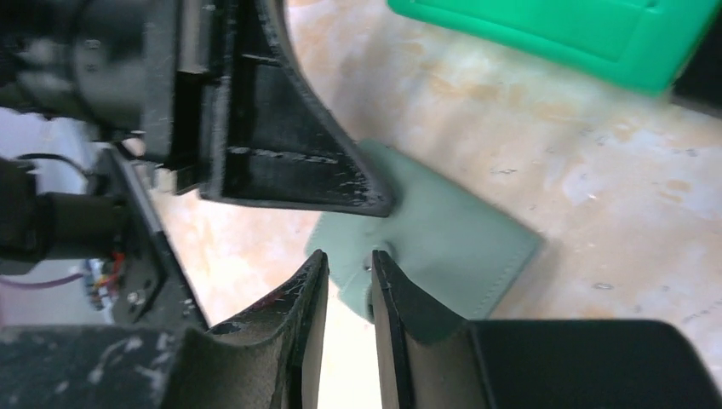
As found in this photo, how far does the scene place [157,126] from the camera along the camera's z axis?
135 millimetres

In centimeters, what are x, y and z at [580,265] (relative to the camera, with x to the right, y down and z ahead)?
(9.0, 2.4, 14.9)

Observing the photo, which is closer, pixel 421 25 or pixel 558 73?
pixel 558 73

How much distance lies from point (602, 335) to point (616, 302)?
0.444 feet

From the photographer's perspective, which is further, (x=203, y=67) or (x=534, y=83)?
(x=534, y=83)

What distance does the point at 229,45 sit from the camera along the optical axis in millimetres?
139

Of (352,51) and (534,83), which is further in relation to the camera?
(352,51)

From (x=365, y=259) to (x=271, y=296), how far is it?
0.103 metres

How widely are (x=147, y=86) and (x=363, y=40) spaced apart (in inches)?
5.22

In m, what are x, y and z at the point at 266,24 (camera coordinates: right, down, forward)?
(-0.037, -0.070, 0.141)

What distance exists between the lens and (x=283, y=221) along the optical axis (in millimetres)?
251

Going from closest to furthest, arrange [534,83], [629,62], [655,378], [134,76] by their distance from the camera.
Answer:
[655,378] → [629,62] → [134,76] → [534,83]

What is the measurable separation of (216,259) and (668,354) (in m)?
0.296

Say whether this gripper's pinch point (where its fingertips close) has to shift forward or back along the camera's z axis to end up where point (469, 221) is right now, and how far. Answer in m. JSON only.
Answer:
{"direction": "forward", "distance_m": 0.022}

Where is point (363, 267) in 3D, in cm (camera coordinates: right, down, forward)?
(0.1, 3.3, 19.7)

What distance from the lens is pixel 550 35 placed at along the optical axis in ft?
0.426

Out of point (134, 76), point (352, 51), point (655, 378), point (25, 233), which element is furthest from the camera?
point (25, 233)

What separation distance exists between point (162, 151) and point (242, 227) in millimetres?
144

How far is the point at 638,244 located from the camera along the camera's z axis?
0.139 metres

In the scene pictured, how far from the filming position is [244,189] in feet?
0.534

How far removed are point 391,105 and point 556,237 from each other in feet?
0.360

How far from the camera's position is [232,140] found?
0.153 metres

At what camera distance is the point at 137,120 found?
0.501ft

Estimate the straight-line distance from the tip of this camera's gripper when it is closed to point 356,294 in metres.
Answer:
0.054

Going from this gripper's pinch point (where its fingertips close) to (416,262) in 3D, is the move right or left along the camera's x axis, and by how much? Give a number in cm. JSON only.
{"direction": "right", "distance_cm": 3.1}

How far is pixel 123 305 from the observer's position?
0.350 meters

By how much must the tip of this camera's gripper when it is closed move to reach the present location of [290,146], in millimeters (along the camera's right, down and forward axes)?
(-27, -47, 14)
